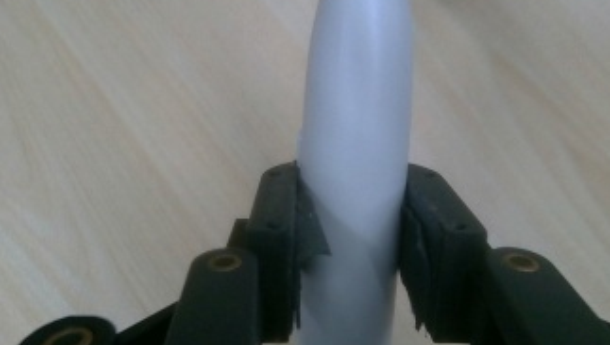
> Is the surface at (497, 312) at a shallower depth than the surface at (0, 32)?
Yes.
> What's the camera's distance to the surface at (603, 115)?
18.2 centimetres.
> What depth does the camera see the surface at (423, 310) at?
7.8 centimetres.
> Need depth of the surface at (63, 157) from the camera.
17.9 centimetres.
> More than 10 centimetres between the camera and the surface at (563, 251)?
Yes.
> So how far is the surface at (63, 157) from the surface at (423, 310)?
16.6 centimetres.
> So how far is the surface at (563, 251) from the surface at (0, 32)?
26.8 centimetres.
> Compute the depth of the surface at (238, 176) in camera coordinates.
17.8 centimetres.
